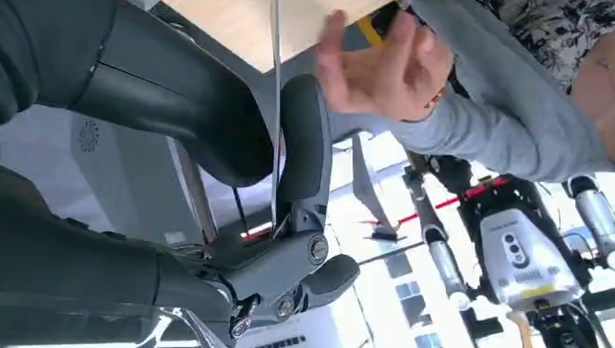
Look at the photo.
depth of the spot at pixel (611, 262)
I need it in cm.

~149.2 centimeters

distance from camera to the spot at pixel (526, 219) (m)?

~1.598 meters

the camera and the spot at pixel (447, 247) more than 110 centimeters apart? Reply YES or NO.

YES

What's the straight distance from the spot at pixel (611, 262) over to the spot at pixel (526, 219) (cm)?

~29.2 centimeters

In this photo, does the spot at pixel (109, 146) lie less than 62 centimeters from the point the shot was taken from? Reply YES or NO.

NO

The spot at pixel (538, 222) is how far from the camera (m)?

~1.600 meters

